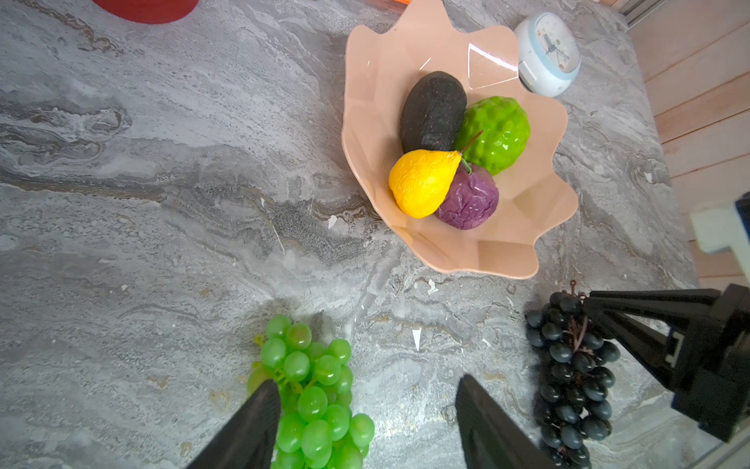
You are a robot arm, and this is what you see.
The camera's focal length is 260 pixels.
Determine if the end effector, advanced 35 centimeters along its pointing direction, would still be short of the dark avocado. No.
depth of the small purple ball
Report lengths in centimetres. 23.6
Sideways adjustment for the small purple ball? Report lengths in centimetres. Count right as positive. +9.2
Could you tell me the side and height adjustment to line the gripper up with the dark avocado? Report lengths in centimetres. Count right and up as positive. [+6.2, +8.0]
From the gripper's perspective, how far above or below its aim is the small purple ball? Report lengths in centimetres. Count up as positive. +0.7
